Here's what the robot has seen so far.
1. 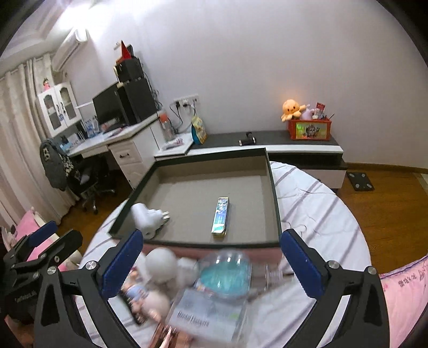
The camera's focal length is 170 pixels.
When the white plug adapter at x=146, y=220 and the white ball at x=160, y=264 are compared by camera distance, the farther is the white plug adapter.
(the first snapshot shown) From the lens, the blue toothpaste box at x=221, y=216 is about 0.27m away.
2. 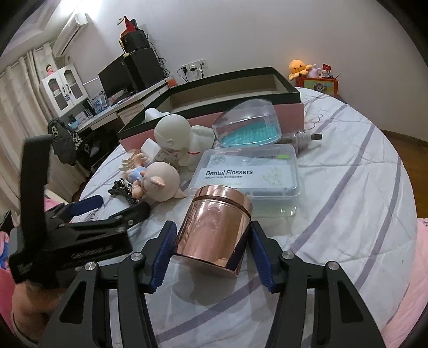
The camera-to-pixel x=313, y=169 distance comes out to 0.14m.
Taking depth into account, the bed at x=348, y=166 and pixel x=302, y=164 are 0.05m apart.
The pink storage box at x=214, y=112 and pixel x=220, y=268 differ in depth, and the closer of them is pixel x=220, y=268.
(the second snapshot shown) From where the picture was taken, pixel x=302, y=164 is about 0.15m away.
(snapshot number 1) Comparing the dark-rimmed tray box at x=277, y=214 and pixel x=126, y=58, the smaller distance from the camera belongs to the dark-rimmed tray box at x=277, y=214.
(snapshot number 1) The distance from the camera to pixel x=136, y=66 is 1.04m.
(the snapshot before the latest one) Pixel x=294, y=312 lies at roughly 0.13m from the camera.
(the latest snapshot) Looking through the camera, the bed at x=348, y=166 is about 0.13m away.
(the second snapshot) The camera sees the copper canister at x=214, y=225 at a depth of 0.09m.
